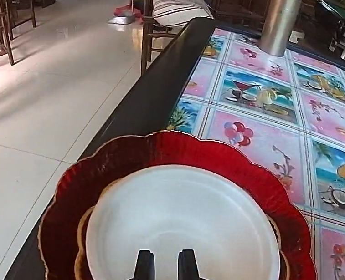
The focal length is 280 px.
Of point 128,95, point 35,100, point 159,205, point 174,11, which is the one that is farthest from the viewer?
point 35,100

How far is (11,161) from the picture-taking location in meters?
1.262

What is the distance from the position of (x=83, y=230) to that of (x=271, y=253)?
0.434 ft

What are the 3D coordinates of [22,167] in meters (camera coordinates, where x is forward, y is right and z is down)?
(1.241, -0.736, 0.113)

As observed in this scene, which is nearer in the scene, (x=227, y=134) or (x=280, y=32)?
(x=227, y=134)

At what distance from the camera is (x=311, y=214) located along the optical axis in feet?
0.889

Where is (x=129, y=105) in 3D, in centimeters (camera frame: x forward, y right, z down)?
(37.5, -5.8, -4.8)

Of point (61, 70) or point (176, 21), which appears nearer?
point (176, 21)

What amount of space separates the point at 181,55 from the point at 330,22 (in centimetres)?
190.4

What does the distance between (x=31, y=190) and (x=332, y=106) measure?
1193 millimetres

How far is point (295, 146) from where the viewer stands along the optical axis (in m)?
0.353

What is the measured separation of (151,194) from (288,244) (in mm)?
120

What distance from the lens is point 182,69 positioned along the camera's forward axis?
1.550 ft

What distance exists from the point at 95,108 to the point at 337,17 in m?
1.775

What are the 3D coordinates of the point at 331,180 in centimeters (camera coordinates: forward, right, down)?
(31.5, 20.3, 4.4)

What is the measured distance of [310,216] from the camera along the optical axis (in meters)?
0.269

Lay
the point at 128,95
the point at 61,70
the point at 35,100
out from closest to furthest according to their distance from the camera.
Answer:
the point at 128,95 < the point at 35,100 < the point at 61,70

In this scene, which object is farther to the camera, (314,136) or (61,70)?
(61,70)

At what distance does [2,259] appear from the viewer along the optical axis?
2.882 ft

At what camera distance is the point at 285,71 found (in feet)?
1.771

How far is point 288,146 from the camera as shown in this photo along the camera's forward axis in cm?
35.2

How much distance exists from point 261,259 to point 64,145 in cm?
136.4

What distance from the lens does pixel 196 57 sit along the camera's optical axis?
20.46 inches
